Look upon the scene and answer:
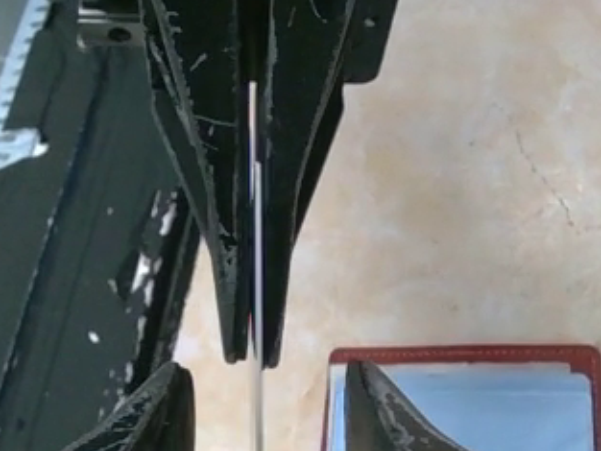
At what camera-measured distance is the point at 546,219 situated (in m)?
0.34

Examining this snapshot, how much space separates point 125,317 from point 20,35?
19.6 centimetres

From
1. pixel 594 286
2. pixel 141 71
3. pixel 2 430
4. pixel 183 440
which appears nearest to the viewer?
pixel 183 440

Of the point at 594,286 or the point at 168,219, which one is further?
the point at 168,219

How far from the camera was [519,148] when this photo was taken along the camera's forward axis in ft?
1.17

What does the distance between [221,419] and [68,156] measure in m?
0.16

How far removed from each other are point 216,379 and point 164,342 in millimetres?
32

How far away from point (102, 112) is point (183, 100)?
0.28 meters

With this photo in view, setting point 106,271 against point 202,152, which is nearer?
point 202,152

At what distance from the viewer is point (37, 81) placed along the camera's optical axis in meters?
0.45

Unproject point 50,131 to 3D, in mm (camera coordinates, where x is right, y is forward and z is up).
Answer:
(-130, 433, 49)

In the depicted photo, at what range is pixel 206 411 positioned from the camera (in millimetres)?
344

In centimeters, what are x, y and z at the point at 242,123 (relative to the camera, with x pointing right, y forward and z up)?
(-1.1, 16.5, 2.0)

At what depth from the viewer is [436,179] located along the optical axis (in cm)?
36.1

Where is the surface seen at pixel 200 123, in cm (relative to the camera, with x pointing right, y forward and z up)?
(-2.0, 16.3, 2.0)

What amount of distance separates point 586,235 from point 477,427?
90 millimetres

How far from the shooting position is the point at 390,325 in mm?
338

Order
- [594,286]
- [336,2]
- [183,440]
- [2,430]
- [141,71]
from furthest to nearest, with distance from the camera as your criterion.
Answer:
1. [141,71]
2. [2,430]
3. [594,286]
4. [336,2]
5. [183,440]

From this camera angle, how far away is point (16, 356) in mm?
381

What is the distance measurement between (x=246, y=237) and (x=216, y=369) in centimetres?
19.2

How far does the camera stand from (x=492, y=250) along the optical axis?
0.34 meters

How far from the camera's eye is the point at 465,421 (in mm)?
303

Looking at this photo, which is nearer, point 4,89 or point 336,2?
point 336,2
